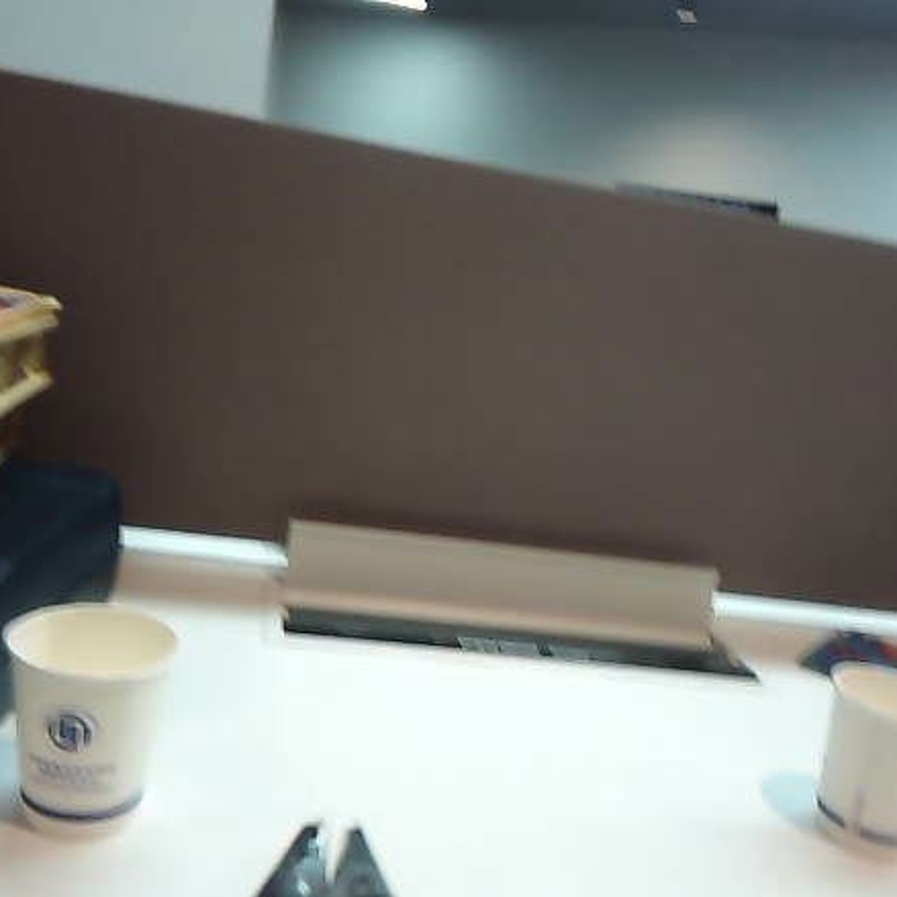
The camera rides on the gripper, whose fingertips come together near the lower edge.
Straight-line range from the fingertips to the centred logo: 33.5cm.
